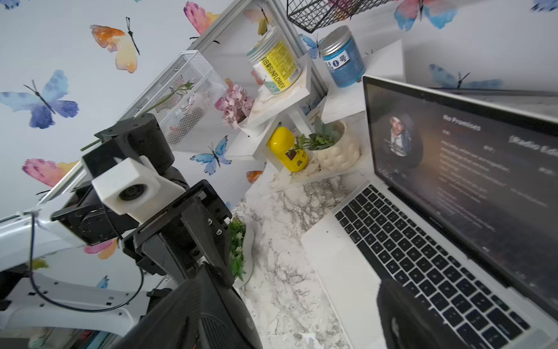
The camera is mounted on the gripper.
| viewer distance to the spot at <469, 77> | 43.0 cm |
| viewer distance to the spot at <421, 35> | 44.7 cm |
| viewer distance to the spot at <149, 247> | 19.0 cm |
